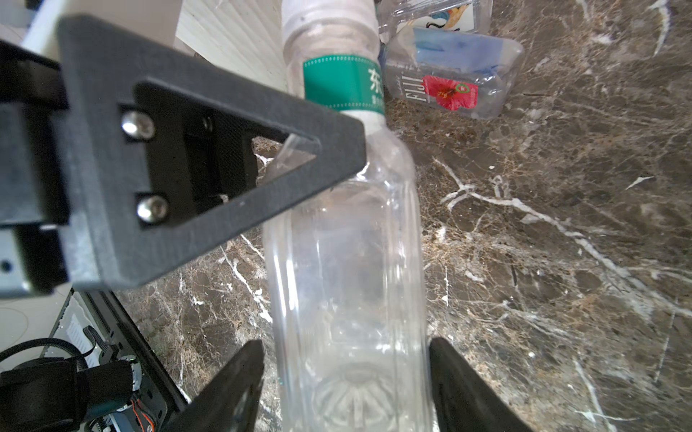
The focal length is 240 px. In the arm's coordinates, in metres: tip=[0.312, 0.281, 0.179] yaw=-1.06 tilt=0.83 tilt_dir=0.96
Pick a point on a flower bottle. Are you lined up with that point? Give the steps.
Flower bottle: at (449, 85)
Going straight down, the gripper lands at: (413, 308)
Error right in the image ≈ 0.054 m
Error up in the image ≈ 0.186 m
Image right, in the arm's axes = (cos(yaw), sin(yaw)) = (cos(-1.06), sin(-1.06)) = (0.489, -0.872)
Image up, in the arm's axes = (-sin(yaw), cos(yaw)) = (0.872, 0.489)
Move = error right · image right + error up · image up = 0.054 · (0.489, -0.872) + 0.186 · (0.872, 0.489) = (0.189, 0.044) m
Goal = tip + move = (0.312, 0.281) + (0.189, 0.044) = (0.501, 0.325) m
Length of the move = √(0.189² + 0.044²) = 0.194 m
Lined up (within 0.02 m)? 0.194 ≥ 0.02, so no
